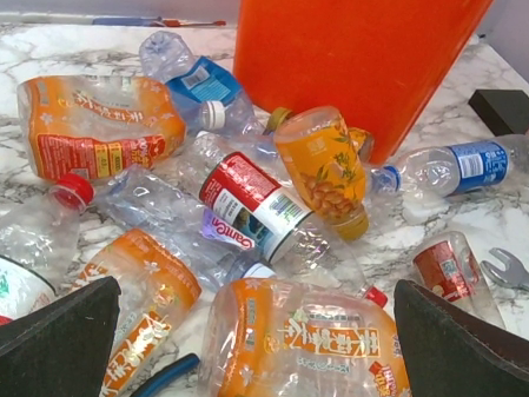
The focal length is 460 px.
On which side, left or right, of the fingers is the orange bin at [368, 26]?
right

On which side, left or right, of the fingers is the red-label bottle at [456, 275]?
right

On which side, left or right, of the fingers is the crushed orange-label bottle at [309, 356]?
right

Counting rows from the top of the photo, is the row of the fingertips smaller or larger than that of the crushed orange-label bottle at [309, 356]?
smaller

